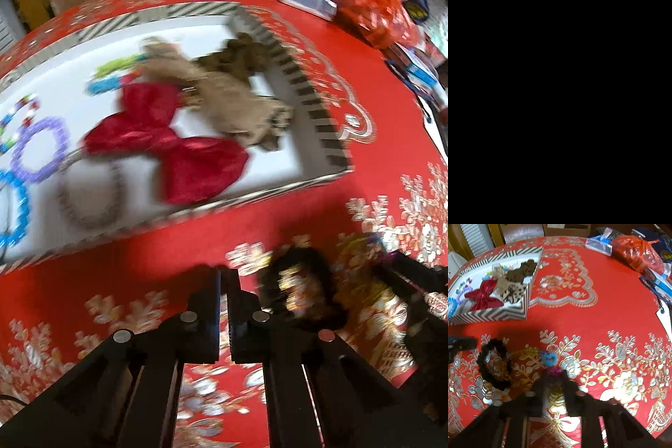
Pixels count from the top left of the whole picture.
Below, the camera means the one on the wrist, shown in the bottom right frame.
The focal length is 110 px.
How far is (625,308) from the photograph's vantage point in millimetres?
176

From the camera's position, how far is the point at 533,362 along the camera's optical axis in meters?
0.133

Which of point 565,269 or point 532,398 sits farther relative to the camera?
point 565,269

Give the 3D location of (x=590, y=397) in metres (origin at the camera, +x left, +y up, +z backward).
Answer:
(-0.025, -0.048, -0.071)

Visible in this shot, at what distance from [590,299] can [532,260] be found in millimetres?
147

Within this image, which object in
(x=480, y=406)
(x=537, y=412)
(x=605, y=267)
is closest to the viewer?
(x=537, y=412)

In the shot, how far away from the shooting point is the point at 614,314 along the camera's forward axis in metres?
0.168

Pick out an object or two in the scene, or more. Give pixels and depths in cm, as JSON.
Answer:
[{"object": "pink charm", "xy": [556, 370], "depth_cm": 12.8}, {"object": "bench", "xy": [586, 320], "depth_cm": 16.0}, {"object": "striped box", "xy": [496, 315], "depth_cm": 13.6}, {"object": "red bow", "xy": [484, 298], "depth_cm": 15.4}]

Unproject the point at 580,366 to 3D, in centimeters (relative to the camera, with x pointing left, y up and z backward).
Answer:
(-2.7, -3.9, -13.3)

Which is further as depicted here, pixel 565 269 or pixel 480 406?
pixel 565 269

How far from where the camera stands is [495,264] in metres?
0.173

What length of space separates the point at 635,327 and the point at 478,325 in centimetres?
28.7

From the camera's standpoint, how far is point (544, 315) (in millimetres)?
161

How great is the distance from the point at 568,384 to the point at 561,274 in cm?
21.3

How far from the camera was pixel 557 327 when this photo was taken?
0.153m

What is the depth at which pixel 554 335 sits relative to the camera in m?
0.148

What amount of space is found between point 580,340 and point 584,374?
1.85 inches

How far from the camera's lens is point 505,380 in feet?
0.391
